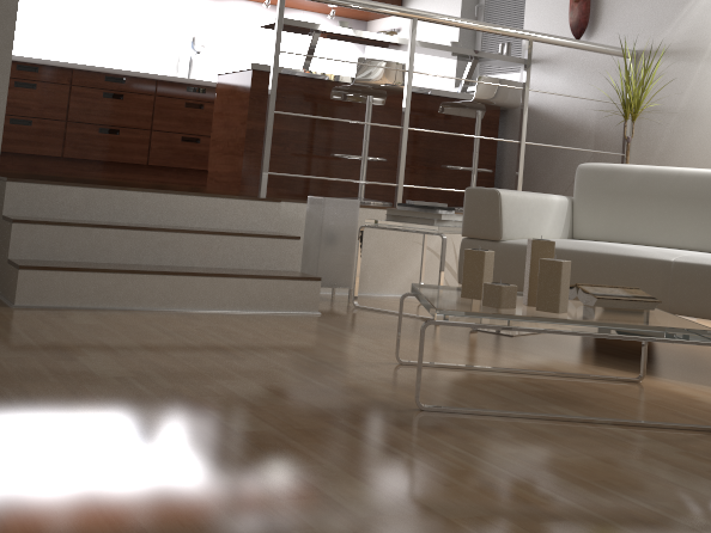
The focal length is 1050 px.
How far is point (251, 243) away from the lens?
14.9ft

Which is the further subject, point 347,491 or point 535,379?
point 535,379

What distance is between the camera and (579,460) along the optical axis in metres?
2.29

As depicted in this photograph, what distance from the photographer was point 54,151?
7.51 metres

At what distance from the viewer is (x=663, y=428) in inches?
106

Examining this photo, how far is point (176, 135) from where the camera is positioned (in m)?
7.90

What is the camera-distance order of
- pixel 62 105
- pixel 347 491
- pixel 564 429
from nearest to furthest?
pixel 347 491 → pixel 564 429 → pixel 62 105

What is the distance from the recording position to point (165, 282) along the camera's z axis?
4.14 m

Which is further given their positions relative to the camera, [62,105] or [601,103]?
[62,105]

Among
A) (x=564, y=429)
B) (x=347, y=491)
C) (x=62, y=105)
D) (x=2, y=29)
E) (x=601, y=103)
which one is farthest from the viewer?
(x=62, y=105)

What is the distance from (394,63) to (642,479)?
422cm

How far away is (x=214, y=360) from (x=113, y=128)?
4.90 meters

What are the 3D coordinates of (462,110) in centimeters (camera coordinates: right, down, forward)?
(70, -102, 678)

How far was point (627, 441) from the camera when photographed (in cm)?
251

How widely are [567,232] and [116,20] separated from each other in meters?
4.95

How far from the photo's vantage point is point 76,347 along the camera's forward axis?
318 cm

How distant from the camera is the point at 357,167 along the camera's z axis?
22.1 feet

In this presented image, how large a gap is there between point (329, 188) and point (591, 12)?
6.58 ft

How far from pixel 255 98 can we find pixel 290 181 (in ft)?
1.83

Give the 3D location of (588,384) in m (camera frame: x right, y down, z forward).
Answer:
(0.71, 0.35, 3.26)

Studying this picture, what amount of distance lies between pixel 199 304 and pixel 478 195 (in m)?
1.17

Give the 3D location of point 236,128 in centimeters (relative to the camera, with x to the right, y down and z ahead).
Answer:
(-74, -86, 650)
